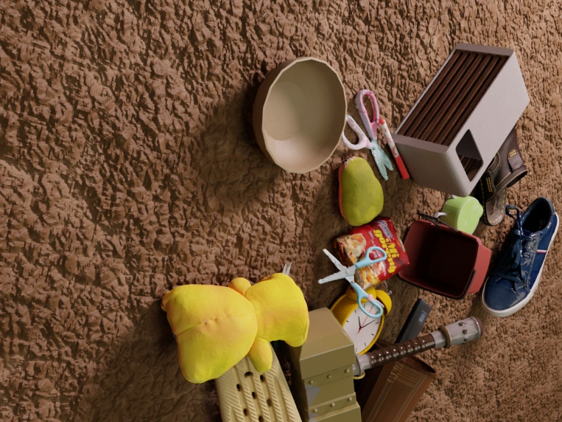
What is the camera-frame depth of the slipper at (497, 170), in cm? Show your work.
Opposite edges: (516, 127), (488, 225)
Actual size across the line of sight ≈ 20.1 cm
Size in pixels = √((516 - 488)² + (225 - 127)²) = 102 px
Focal length ≈ 680 px
Depth = focal length × actual size / size in pixels = 680 × 20.1 / 102 = 134.0 cm
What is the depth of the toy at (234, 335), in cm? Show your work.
Opposite edges: (173, 334), (309, 313)
Actual size across the line of sight ≈ 18.2 cm
Size in pixels = √((309 - 173)² + (334 - 313)²) = 138 px
Depth = focal length × actual size / size in pixels = 680 × 18.2 / 138 = 89.7 cm
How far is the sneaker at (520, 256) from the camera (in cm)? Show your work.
Opposite edges: (539, 196), (503, 317)
Actual size across the line of sight ≈ 27.3 cm
Size in pixels = √((539 - 503)² + (317 - 196)²) = 126 px
Depth = focal length × actual size / size in pixels = 680 × 27.3 / 126 = 147.3 cm
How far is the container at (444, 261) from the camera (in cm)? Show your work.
Opposite edges: (403, 241), (485, 278)
Actual size across the line of sight ≈ 15.9 cm
Size in pixels = √((485 - 403)² + (278 - 241)²) = 90 px
Depth = focal length × actual size / size in pixels = 680 × 15.9 / 90 = 120.1 cm
